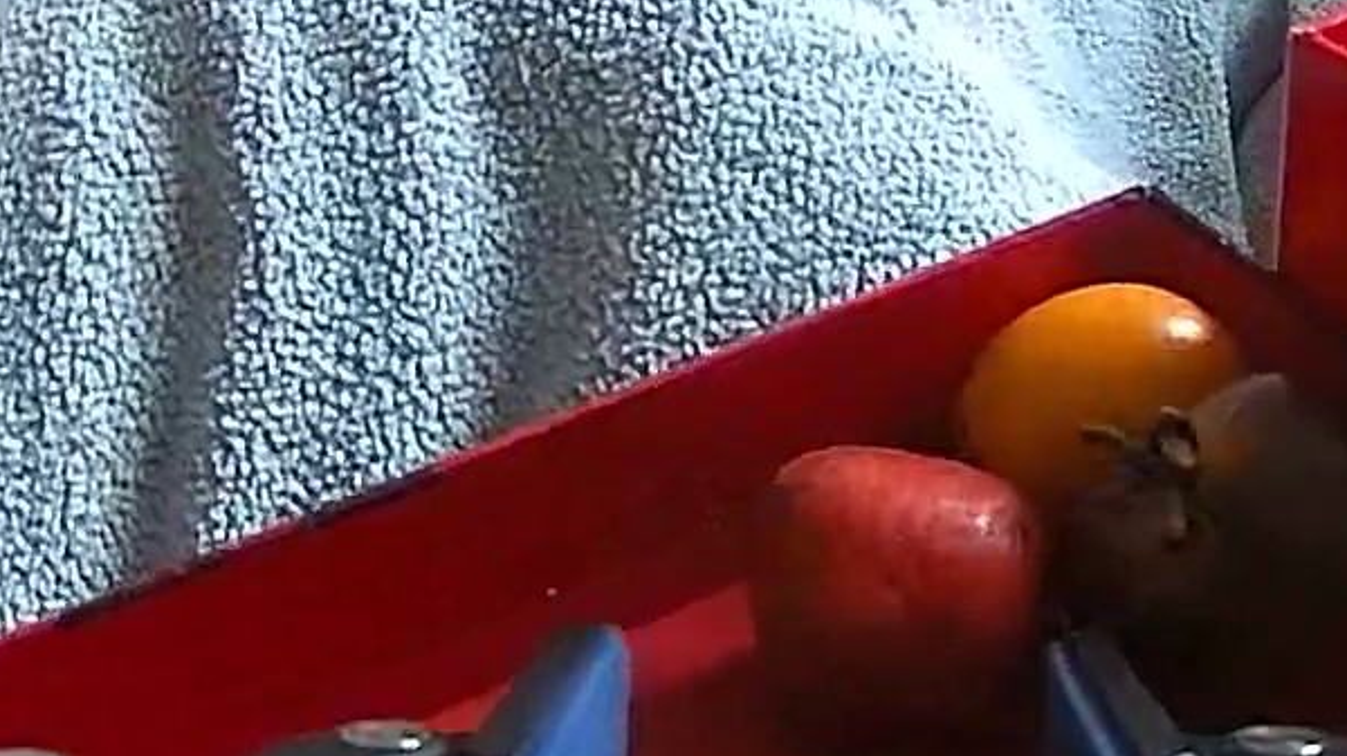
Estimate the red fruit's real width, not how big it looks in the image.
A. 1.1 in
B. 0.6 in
A. 1.1 in
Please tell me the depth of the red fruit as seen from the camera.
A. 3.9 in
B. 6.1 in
B. 6.1 in
